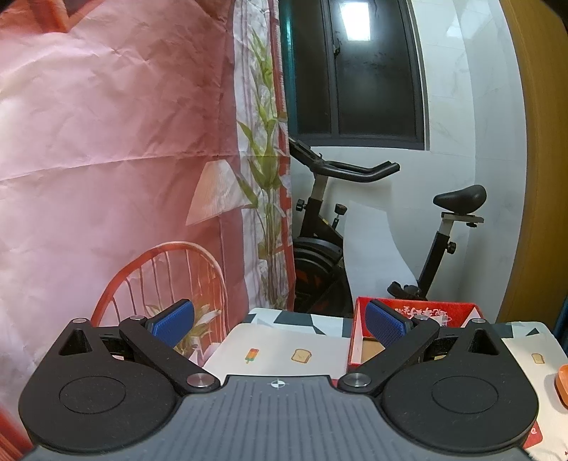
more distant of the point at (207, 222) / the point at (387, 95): the point at (387, 95)
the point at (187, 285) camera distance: 49.1 cm
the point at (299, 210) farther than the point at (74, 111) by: 94.8 cm
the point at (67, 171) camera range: 22.9 cm
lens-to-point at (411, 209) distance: 124.3 cm
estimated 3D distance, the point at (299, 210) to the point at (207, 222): 67.9 cm
